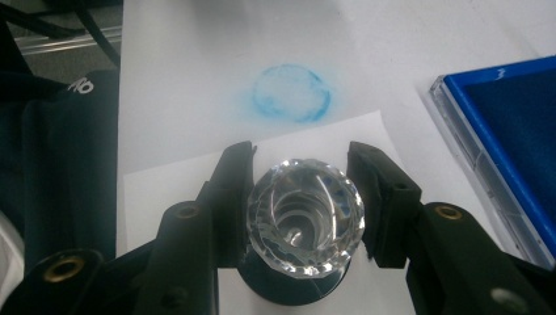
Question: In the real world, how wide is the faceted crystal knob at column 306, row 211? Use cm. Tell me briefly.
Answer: roughly 3.1 centimetres

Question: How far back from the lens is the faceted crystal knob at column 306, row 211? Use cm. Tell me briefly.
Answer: About 7.7 centimetres.

